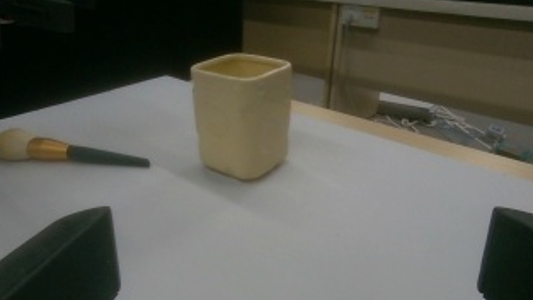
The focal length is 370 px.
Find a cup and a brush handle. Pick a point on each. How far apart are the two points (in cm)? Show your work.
Cup: pixel (240, 80), depth ≈ 32.3 cm
Brush handle: pixel (80, 154), depth ≈ 41.4 cm
Difference in the image plane ≈ 19.2 cm
Depth difference = 41.4 − 32.3 = 9.1 cm
Straight-line distance = √(difference in the image plane² + depth difference²) = √(19.2² + 9.1²) = 21.2 cm
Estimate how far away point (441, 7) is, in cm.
130.6
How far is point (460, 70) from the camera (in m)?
1.42
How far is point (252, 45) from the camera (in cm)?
184.2
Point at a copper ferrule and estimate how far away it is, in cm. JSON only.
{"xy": [45, 149], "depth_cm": 41.2}
